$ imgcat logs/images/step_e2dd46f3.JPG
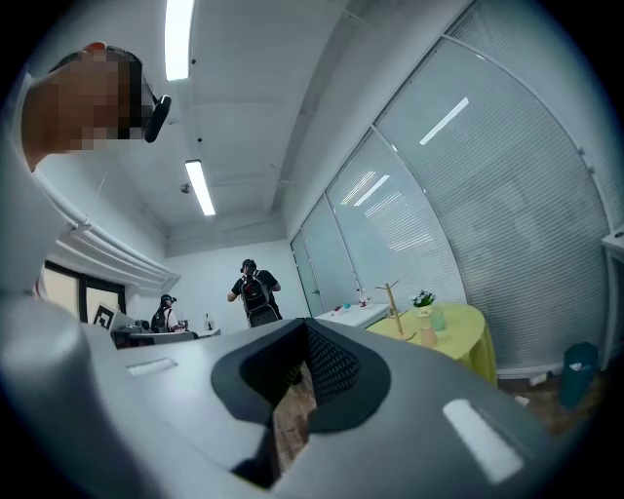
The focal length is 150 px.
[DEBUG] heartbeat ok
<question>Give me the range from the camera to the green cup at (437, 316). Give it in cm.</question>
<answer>58cm</answer>
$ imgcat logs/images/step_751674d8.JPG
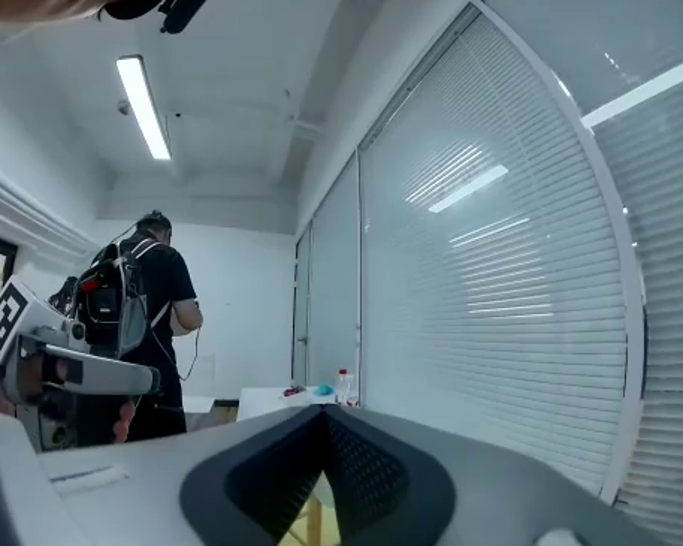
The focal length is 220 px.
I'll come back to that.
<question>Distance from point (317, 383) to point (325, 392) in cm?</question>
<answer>63cm</answer>
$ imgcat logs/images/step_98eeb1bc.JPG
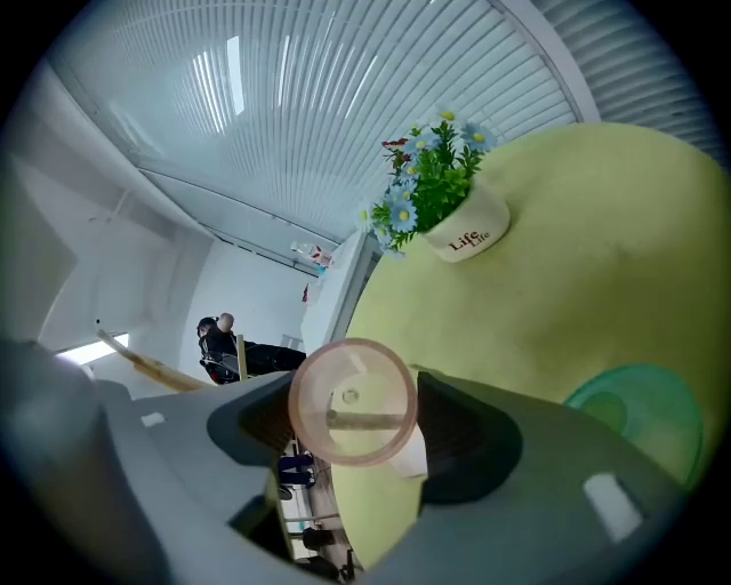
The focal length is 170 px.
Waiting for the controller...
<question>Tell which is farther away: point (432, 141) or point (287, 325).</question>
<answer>Point (287, 325)</answer>
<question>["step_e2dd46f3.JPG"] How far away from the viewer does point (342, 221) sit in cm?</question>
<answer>185cm</answer>
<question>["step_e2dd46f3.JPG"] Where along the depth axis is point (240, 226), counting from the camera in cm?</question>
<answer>357cm</answer>
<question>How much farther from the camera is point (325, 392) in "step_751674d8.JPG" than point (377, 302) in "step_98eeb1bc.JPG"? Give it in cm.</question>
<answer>77cm</answer>
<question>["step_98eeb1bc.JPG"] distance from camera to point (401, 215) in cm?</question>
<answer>18cm</answer>
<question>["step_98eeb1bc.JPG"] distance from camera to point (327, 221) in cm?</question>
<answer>83cm</answer>
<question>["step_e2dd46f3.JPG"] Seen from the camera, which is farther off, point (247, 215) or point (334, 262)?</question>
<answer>Point (247, 215)</answer>
